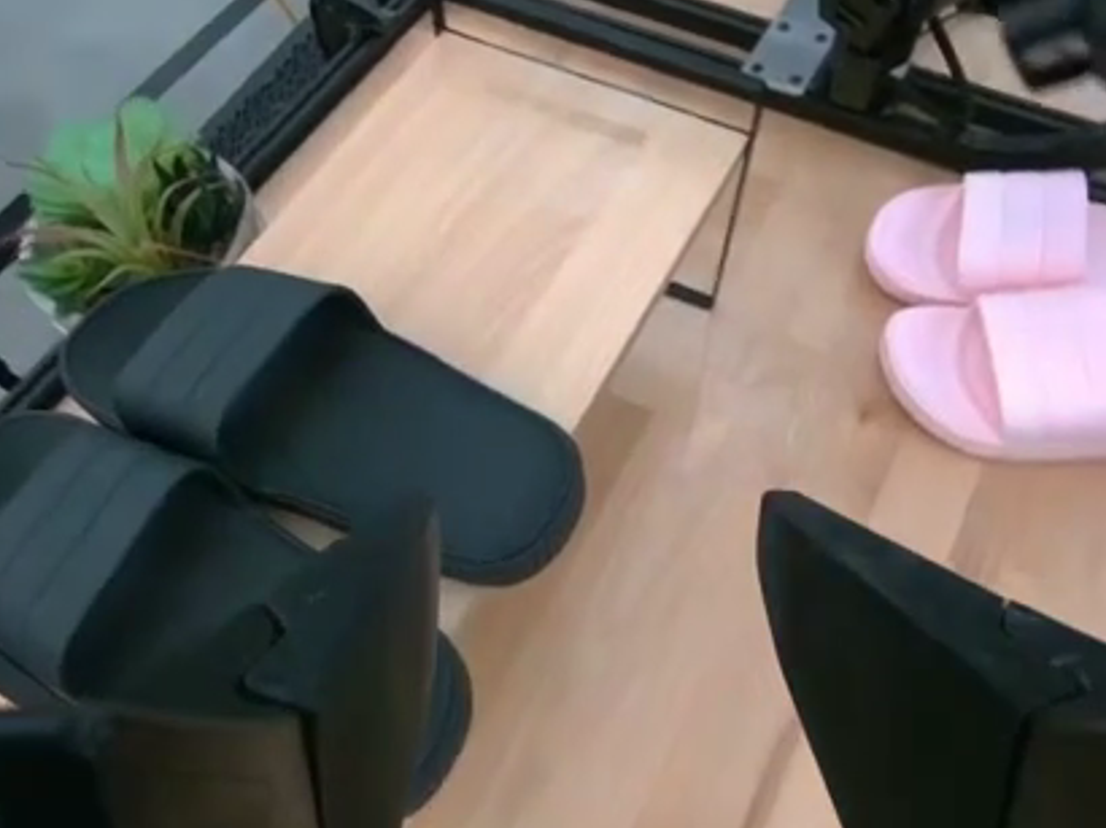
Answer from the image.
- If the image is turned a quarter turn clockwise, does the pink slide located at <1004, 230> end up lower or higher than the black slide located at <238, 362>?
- Lower
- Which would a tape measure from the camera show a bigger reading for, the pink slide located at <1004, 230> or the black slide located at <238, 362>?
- The pink slide
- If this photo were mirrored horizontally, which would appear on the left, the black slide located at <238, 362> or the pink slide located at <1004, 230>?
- The pink slide
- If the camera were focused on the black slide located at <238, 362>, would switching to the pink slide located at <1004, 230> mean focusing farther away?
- Yes
